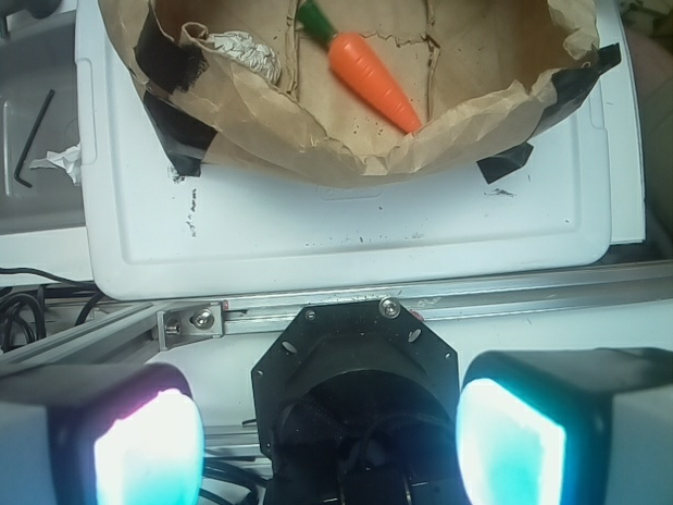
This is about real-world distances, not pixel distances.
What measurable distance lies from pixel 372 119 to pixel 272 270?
0.453 feet

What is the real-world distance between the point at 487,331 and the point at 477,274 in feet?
0.153

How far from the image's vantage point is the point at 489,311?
0.289 meters

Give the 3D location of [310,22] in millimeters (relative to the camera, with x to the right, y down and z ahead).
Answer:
(-19, -173, 264)

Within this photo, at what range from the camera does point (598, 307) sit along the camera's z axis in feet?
0.955

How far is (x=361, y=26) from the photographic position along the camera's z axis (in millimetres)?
268

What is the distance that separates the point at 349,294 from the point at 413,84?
0.165 meters

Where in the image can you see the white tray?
(344, 239)

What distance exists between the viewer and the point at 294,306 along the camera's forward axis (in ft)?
0.930

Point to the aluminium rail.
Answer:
(420,304)

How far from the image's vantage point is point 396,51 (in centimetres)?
26.8

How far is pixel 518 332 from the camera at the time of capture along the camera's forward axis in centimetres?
29.1

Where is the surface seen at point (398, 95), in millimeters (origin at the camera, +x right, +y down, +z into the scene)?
(45, -113, 260)

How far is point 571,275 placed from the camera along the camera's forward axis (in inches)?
11.35

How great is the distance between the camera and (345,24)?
268 millimetres

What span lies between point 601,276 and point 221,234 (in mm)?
309
